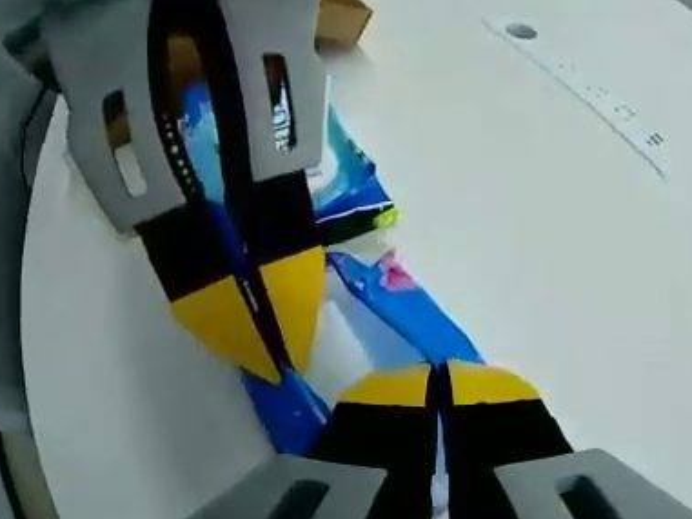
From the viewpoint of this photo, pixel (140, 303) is 24.2 centimetres away.
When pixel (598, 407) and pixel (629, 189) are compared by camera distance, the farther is pixel (629, 189).
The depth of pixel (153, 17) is 7.2 centimetres.
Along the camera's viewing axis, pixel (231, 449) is 19.5 centimetres out.
